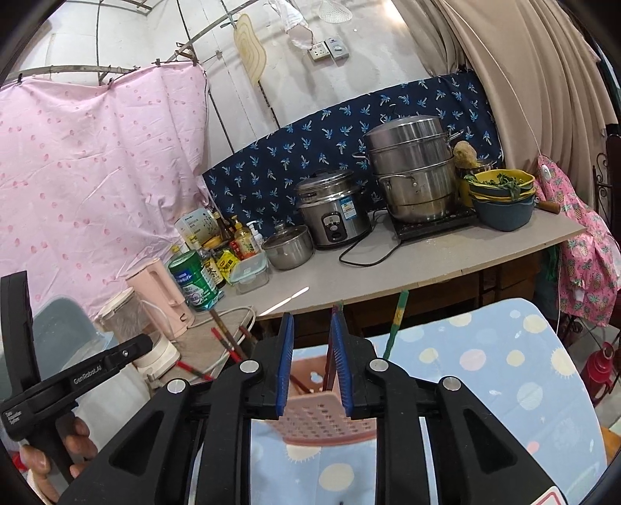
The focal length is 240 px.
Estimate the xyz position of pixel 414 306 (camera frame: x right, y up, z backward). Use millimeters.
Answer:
(307, -136, -671)

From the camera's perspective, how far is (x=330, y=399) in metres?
0.235

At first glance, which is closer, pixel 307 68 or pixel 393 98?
pixel 393 98

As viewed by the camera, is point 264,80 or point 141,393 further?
point 264,80

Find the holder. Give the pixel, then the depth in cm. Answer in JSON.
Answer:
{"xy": [321, 419], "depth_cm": 25.7}

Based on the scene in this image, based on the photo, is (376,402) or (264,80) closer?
(376,402)

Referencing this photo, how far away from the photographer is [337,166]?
3.292ft

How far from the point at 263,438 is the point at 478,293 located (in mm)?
725

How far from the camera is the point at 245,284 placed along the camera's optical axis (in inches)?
31.85

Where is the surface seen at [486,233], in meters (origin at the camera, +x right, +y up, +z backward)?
(0.519, 0.083, -0.577)

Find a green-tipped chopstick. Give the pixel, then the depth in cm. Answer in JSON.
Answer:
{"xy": [395, 326], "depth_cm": 24.9}

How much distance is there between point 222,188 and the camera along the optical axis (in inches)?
45.63

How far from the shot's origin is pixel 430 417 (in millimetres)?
61

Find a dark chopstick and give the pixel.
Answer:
(332, 361)

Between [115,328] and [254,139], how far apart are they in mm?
1053

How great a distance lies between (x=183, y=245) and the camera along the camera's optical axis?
3.241 feet

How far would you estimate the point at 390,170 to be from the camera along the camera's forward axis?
0.662 meters

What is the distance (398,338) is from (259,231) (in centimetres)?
97.2

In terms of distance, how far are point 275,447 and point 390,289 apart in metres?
0.421

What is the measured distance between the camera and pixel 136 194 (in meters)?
0.733
